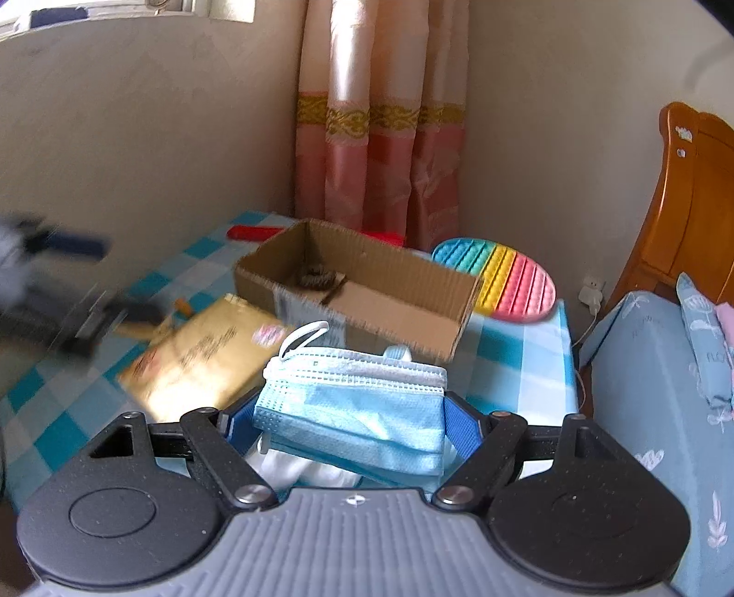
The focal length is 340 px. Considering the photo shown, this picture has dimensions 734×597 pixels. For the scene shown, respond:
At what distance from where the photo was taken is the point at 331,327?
0.292 metres

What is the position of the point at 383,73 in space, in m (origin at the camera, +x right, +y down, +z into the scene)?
(0.031, -0.398, 0.513)

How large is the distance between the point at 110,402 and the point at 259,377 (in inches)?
6.79

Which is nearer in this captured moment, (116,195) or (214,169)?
(116,195)

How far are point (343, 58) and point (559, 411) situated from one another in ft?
1.845

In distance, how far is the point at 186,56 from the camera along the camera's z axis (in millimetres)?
330

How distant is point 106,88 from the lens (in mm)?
248

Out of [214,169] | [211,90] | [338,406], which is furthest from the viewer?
[214,169]

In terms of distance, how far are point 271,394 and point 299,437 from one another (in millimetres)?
19

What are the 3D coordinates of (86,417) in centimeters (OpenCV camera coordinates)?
(-26.4, 10.8, 22.7)

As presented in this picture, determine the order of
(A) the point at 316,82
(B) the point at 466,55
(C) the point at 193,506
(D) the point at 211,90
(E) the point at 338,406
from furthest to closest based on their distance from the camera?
(B) the point at 466,55 → (A) the point at 316,82 → (D) the point at 211,90 → (E) the point at 338,406 → (C) the point at 193,506

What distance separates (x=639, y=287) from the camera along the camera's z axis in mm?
783

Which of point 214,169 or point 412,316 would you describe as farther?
point 214,169

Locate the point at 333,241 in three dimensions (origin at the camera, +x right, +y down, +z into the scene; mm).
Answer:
(-41, -69, 412)

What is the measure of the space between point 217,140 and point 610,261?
3.850ft

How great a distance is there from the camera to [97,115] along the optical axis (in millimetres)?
254

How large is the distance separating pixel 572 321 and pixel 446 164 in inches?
28.27

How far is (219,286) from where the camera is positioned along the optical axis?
1.337 ft

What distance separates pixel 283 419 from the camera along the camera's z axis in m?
0.114

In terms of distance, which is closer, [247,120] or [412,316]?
[412,316]

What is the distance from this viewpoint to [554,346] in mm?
379

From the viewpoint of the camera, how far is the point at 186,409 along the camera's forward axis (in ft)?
0.647

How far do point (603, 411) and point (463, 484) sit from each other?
36.01 inches
